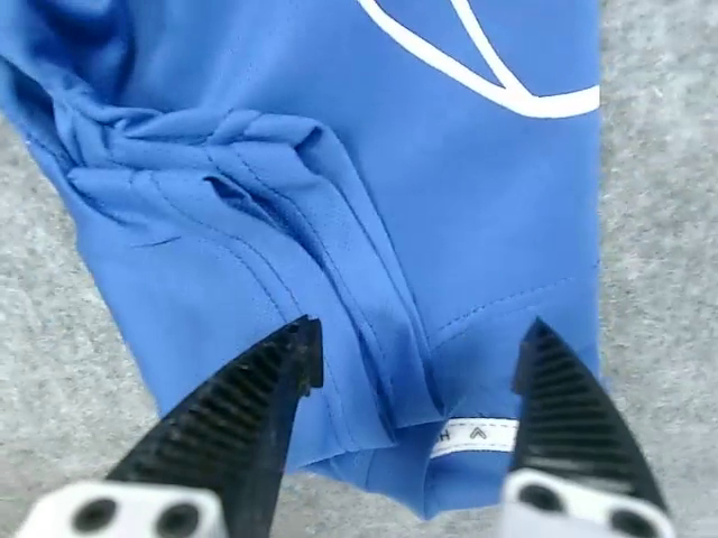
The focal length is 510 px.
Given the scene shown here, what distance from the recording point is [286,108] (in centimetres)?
13.4

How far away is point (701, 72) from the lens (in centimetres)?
12.9

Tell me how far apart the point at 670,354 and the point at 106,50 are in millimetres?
192

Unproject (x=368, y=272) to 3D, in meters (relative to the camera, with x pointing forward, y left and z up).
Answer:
(0.154, -0.005, -0.003)

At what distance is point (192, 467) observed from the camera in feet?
0.272

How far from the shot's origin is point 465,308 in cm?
16.1

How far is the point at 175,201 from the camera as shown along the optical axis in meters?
0.138

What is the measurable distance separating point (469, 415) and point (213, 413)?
0.328ft

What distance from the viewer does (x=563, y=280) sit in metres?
0.156

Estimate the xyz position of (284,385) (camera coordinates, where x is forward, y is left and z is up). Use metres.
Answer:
(0.107, 0.014, -0.026)

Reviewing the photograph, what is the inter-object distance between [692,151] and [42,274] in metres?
0.194

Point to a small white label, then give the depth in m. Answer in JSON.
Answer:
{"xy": [478, 430], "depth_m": 0.168}

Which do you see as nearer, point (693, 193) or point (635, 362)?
point (693, 193)

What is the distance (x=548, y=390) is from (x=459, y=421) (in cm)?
7.5

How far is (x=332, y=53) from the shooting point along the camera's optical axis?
0.128m

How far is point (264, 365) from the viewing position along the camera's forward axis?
0.110 metres

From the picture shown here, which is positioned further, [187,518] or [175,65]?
[175,65]
